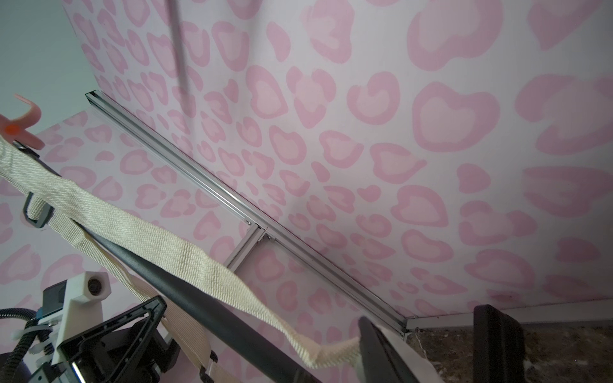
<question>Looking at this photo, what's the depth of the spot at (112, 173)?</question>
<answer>502 millimeters.</answer>
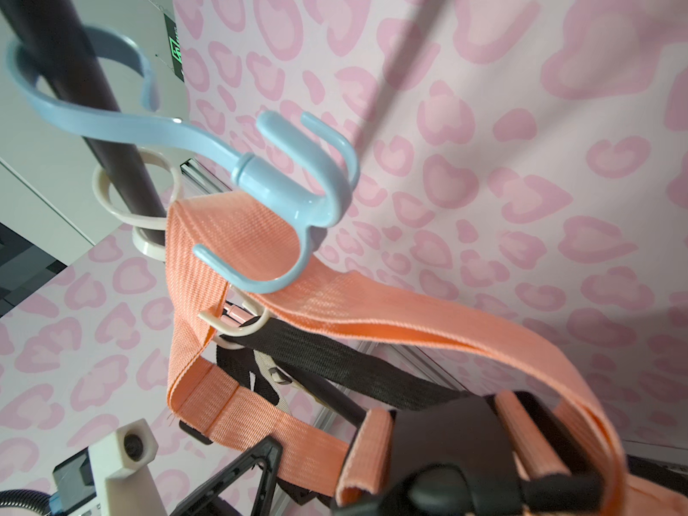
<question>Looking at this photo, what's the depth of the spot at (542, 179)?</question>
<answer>280 millimeters.</answer>
